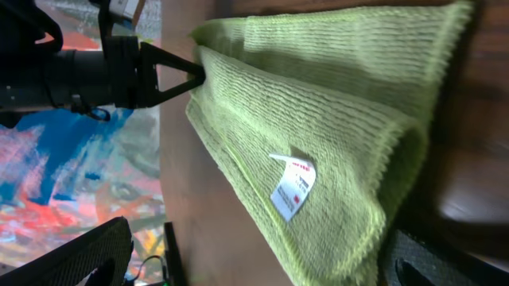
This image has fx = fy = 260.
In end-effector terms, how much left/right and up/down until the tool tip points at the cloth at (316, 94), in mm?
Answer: 27 mm right / 44 mm up
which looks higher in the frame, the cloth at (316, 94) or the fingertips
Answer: the cloth at (316, 94)
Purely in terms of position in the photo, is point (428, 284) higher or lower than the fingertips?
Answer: lower
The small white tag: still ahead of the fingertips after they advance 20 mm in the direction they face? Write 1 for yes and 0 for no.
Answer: 1
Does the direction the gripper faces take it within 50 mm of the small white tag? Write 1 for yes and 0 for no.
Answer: 1
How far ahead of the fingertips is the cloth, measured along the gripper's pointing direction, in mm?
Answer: 35 mm
